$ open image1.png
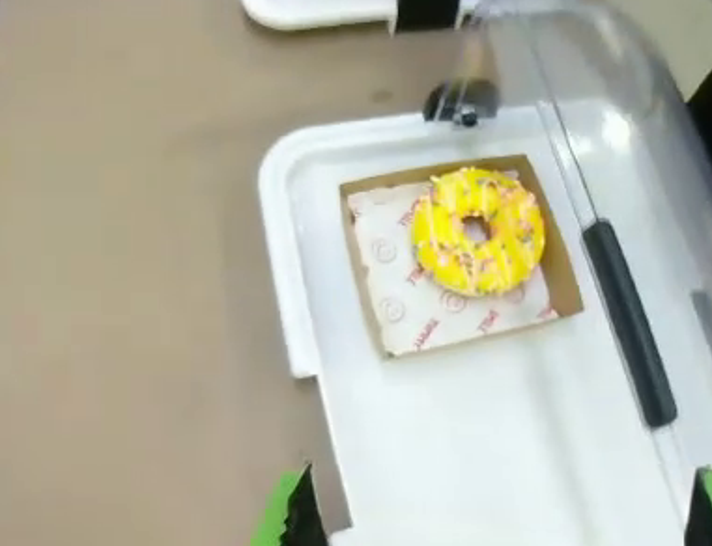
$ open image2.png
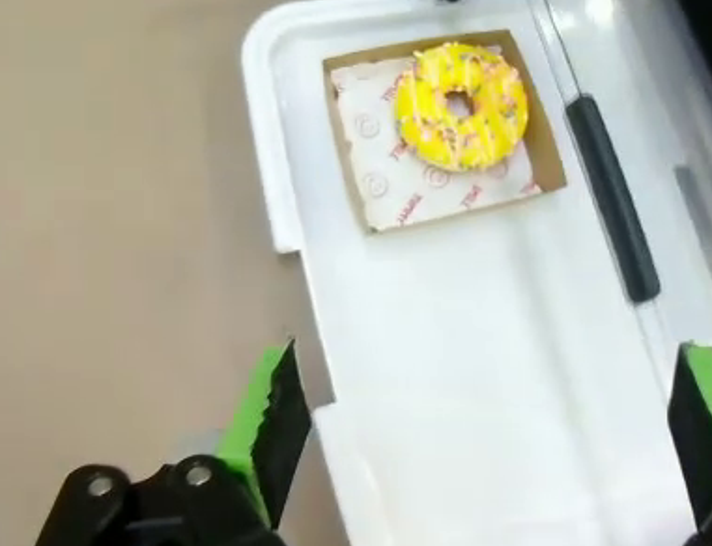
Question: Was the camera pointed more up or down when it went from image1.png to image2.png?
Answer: Down

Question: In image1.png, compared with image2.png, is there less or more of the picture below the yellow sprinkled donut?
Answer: Less

